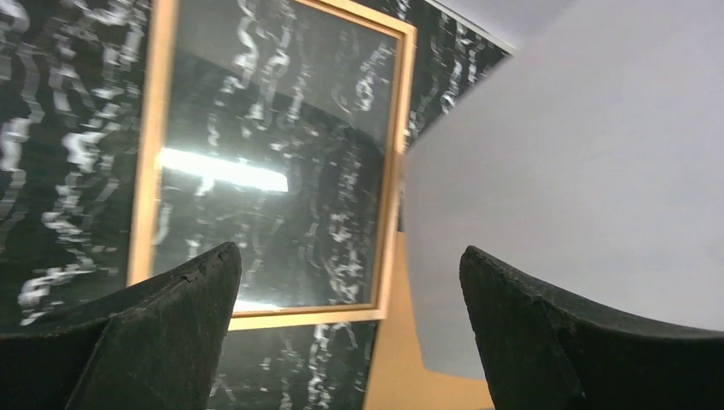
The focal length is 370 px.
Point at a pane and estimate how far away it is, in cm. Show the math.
Position in the image: (272, 154)
Edges: (165, 145), (383, 168)
Apparent size = sqrt((383 - 165)^2 + (168 - 145)^2) = 219 px
Actual size ≈ 29.0 cm
Depth = focal length * actual size / apparent size = 370 * 29.0 / 219 = 49.0 cm
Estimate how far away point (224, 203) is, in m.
0.446
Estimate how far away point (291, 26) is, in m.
0.471
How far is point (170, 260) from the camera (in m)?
0.421
